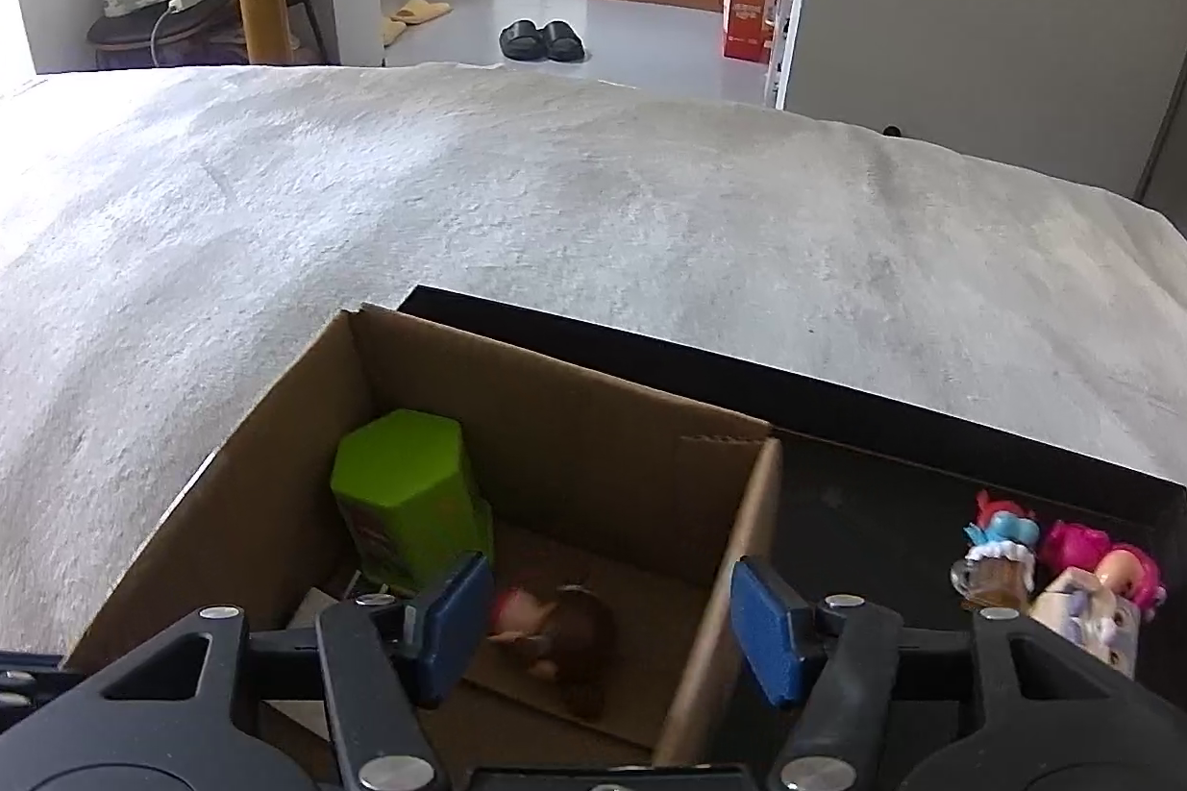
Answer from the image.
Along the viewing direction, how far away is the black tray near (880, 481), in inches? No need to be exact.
12in.

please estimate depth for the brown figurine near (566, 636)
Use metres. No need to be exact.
0.22m.

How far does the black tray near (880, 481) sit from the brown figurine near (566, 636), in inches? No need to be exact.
7in.

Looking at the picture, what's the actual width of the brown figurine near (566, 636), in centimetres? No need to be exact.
4cm.

